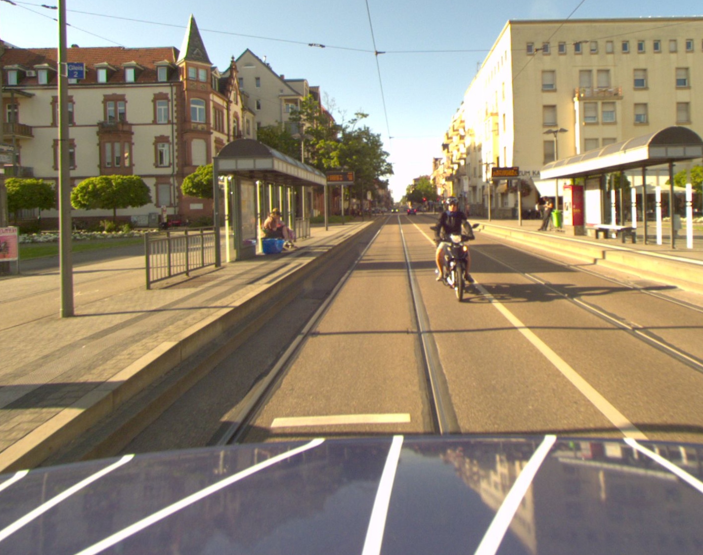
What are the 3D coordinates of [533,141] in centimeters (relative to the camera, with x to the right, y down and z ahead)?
(1683, -1240, 3868)

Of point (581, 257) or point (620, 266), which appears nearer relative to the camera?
point (620, 266)

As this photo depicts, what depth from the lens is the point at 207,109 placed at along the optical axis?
42724mm

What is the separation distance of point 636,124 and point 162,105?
44.3 m

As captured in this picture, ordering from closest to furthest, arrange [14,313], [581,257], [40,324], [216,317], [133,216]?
[216,317] < [40,324] < [14,313] < [581,257] < [133,216]

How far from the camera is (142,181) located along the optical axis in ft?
125

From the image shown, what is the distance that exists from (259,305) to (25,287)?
7.35m

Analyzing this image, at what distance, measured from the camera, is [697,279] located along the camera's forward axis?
714cm

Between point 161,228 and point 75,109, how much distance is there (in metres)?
18.0

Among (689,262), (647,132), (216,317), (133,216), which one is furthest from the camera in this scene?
(133,216)

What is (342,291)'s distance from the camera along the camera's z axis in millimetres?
9570

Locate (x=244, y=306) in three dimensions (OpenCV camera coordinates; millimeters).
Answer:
(-1458, 377, 6671)

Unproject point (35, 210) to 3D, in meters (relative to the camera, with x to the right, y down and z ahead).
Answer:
(-29.22, -6.57, 45.12)

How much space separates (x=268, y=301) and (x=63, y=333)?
258cm

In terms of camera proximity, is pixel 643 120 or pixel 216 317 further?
pixel 643 120

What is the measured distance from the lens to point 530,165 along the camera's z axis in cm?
3907

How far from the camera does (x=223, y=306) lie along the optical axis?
676cm

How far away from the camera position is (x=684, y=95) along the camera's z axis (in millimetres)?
36417

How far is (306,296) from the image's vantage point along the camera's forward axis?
29.0 ft

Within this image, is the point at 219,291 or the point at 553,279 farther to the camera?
the point at 553,279

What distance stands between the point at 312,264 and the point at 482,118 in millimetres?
50280

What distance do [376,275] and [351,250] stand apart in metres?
6.42

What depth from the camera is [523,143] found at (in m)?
38.8
